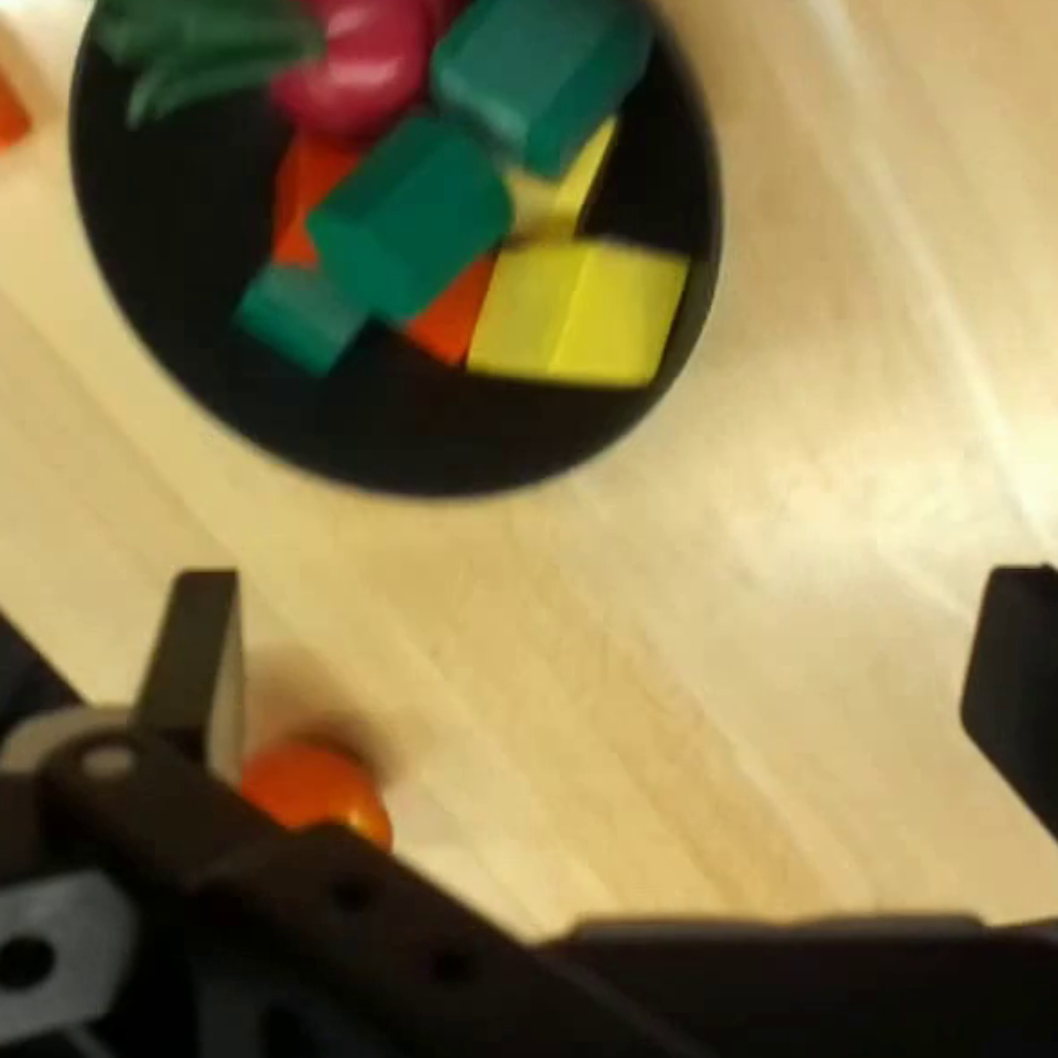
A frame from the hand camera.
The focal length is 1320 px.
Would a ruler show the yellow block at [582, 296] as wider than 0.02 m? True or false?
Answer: True
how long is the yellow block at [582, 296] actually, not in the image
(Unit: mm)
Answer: 52 mm
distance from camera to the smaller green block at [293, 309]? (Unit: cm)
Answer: 38.2 cm
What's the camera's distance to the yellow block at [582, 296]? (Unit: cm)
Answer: 34.0 cm
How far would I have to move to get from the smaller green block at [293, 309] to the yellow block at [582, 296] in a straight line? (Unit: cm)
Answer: 8.8 cm
